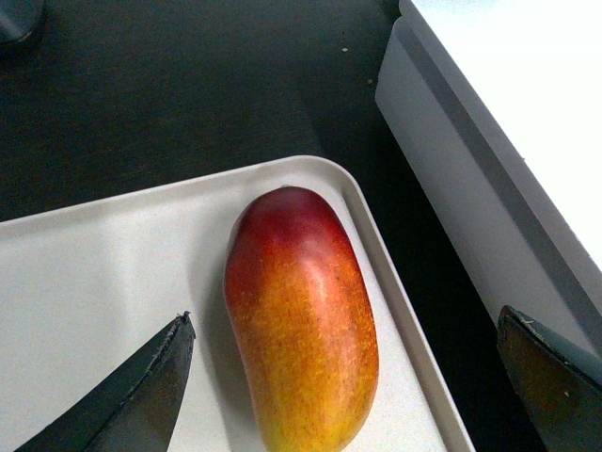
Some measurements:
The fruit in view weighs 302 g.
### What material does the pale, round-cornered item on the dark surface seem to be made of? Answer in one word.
Plastic

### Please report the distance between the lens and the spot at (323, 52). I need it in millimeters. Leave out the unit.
296

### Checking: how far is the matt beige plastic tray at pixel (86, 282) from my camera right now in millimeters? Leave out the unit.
201

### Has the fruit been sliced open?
No, the fruit is whole.

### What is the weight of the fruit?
302 g

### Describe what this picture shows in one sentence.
A red and yellow fruit that looks like a mango lies on a pale tray on a dark surface, with a white-topped grey object to the right and two black gripper fingertips at the lower edges.

